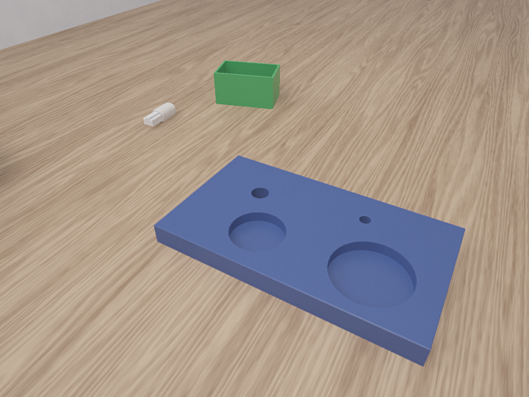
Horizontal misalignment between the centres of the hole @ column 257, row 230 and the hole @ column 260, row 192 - 1.6 in
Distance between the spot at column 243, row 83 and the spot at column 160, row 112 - 3.7 in
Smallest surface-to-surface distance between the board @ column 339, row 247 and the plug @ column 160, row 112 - 4.5 in
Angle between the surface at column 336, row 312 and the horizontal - 89°
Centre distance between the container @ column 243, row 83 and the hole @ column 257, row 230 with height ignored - 9.5 in
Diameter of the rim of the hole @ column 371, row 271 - 2.0 in
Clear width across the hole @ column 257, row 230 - 1.5 in
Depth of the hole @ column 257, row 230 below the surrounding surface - 0.3 in
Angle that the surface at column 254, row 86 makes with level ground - 90°
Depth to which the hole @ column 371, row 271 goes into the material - 0.3 in
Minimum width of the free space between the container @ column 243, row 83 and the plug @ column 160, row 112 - 2.0 in
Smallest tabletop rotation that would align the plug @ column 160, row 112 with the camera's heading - 28°
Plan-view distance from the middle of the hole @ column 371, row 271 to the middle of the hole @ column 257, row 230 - 3.0 in
